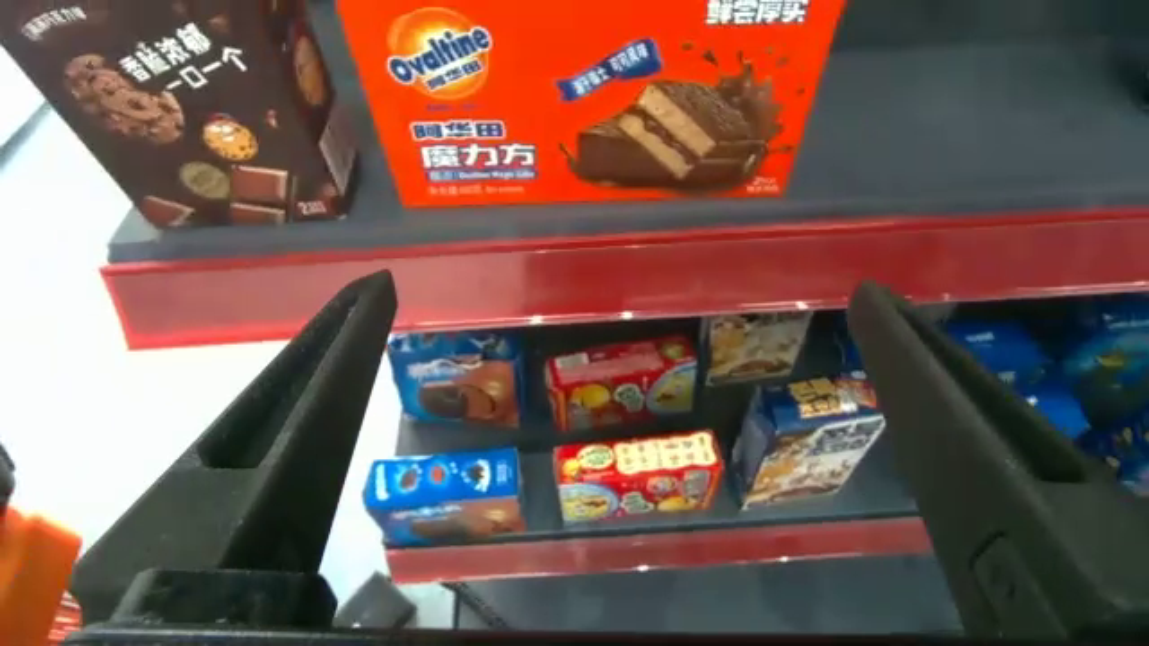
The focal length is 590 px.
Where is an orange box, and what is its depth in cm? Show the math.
Location: (593, 99)
Endpoints: (370, 104), (810, 104)
Size in the image = 810 − 370 = 440 px
Physical size ≈ 15.6 cm
Depth = focal length × physical size ÷ size in the image = 590 × 15.6 ÷ 440 = 20.9 cm
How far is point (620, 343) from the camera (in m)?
0.535
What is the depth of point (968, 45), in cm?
31.9
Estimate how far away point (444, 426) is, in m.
0.565
